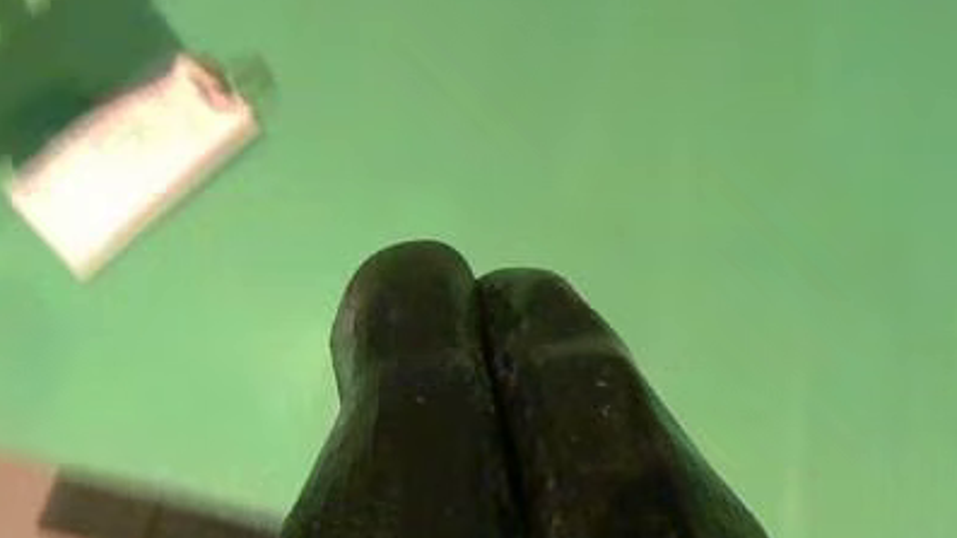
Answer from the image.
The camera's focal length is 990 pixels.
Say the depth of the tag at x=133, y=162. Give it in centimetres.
32.9 cm
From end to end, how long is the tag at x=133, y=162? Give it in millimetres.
96 mm
